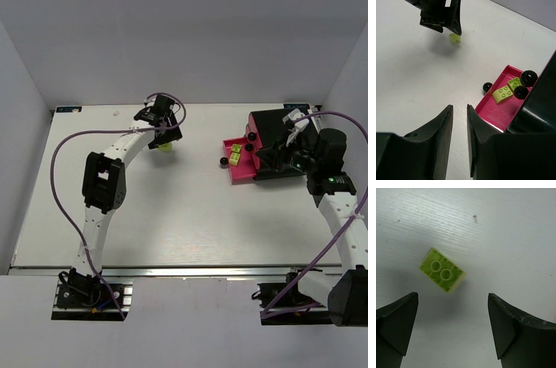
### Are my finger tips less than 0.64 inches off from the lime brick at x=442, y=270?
no

